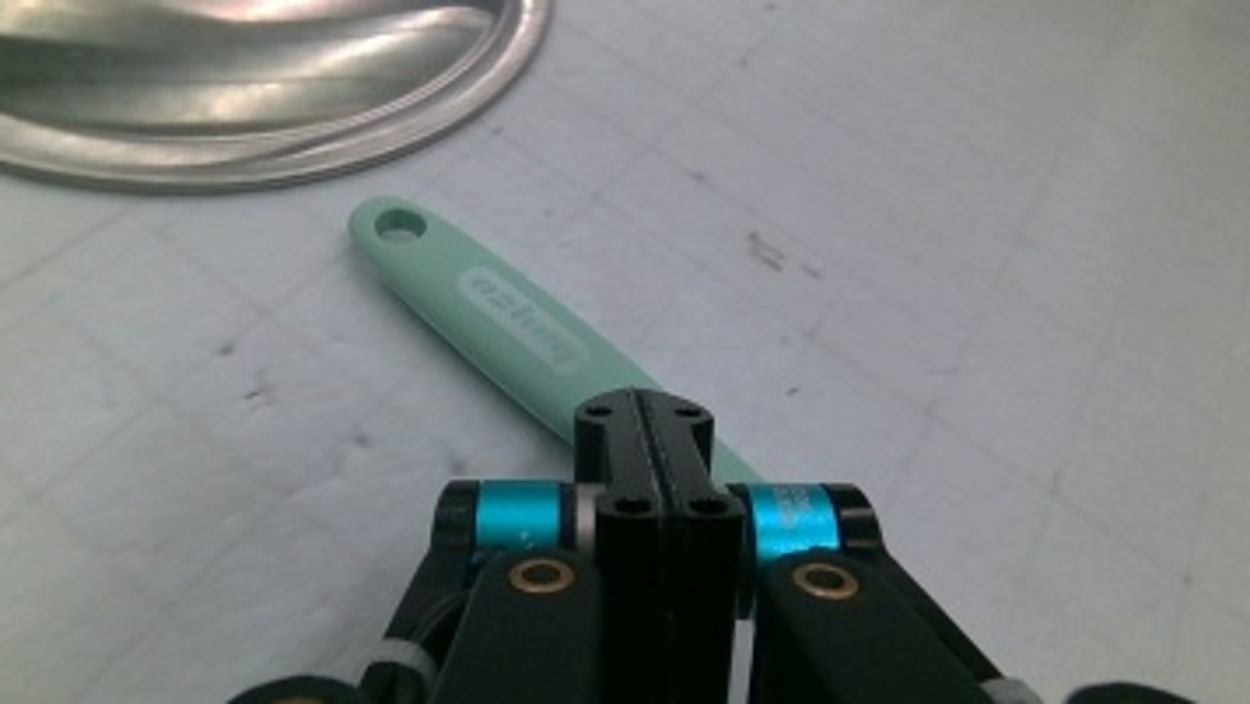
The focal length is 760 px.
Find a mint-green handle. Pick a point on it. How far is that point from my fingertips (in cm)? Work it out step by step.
Where the fingertips would meet: pixel (628, 470), depth ≈ 11.4 cm
Mint-green handle: pixel (516, 330), depth ≈ 11.3 cm
Ahead = object depth - fingertip depth = 11.3 - 11.4 = -0.1 cm
Right of the fingertips ≈ -1.7 cm
Down from the fingertips ≈ -2.1 cm
Total distance = sqrt(ahead^2 + right^2 + down^2) = sqrt((-0.1)^2 + (-1.7)^2 + (-2.1)^2) = 2.7 cm
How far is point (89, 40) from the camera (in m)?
0.132
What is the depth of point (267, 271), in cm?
12.3
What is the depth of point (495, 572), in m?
0.066
